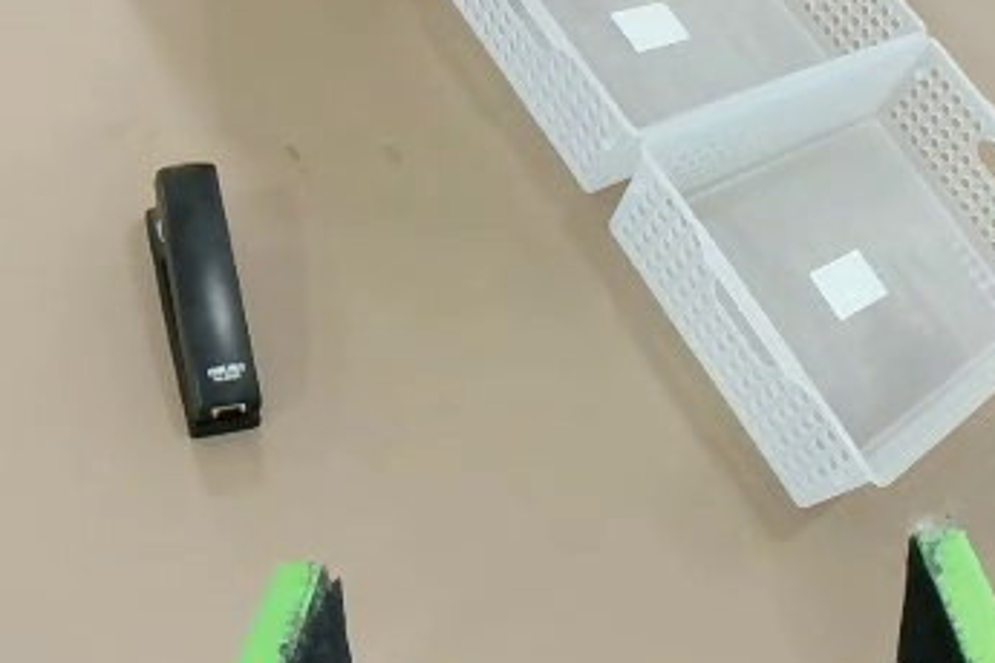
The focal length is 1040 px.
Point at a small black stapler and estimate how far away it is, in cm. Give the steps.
Position in the image: (191, 246)
Endpoints: (175, 169), (229, 431)
Apparent size = √((229 − 175)² + (431 − 169)²) = 268 px
True size ≈ 11.8 cm
Depth = focal length × true size / apparent size = 1040 × 11.8 / 268 = 45.8 cm
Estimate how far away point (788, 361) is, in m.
0.497
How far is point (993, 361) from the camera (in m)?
0.563
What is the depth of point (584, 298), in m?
0.555
